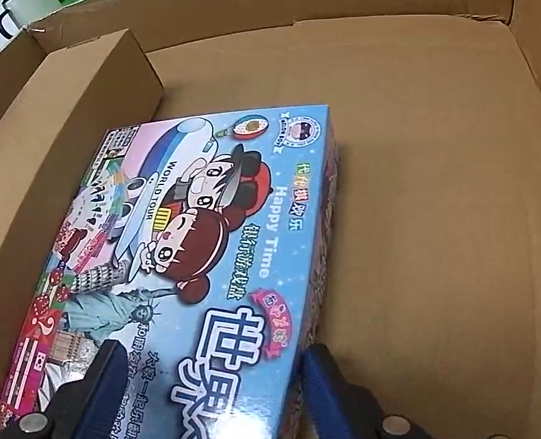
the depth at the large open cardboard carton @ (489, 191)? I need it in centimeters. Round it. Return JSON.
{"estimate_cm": 16}
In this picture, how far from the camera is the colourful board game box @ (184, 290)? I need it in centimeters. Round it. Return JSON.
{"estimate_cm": 13}
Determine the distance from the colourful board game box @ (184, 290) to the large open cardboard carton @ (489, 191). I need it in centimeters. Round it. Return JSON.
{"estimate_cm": 14}
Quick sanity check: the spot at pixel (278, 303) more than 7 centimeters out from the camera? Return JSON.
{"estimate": true}
